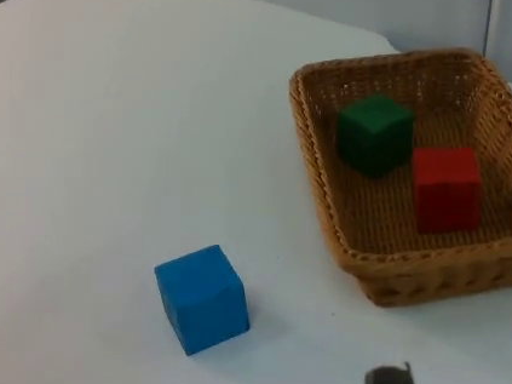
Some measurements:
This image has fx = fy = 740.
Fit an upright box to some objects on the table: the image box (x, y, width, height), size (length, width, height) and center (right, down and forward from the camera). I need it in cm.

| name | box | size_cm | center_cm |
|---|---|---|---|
| blue cube | [155, 246, 94, 109] | [5.3, 4.8, 4.9] | [-3.9, 8.1, 53.5] |

